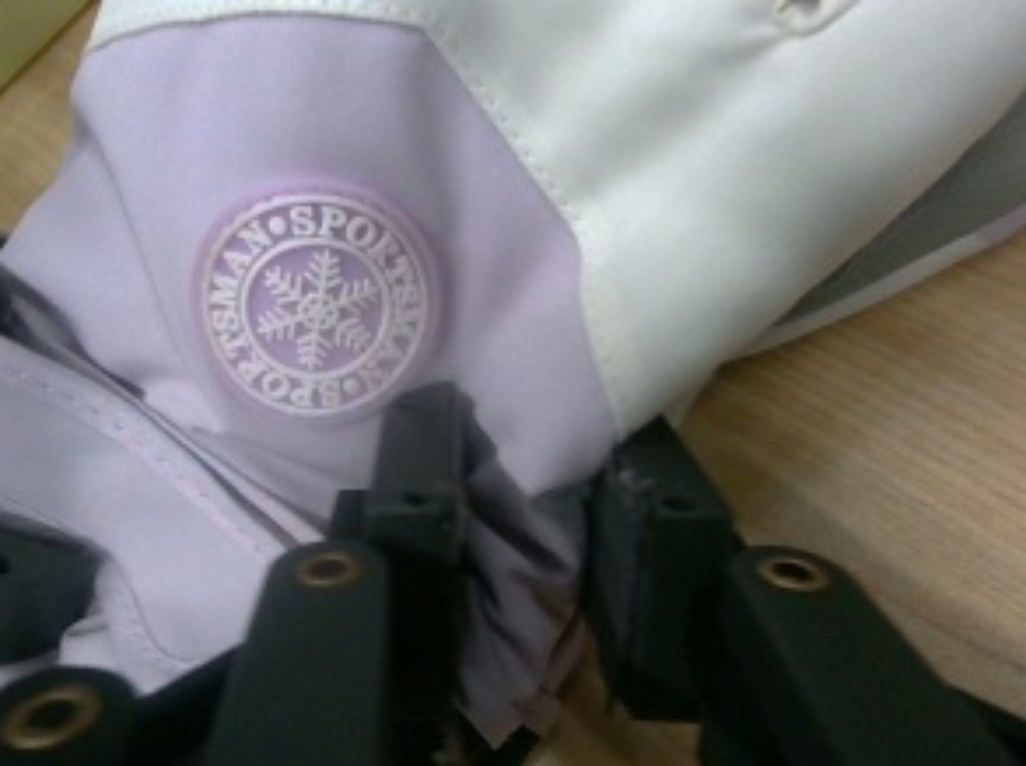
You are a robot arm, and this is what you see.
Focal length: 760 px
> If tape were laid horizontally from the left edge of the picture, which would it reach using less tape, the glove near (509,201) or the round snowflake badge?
the round snowflake badge
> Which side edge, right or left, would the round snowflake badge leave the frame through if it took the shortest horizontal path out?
left
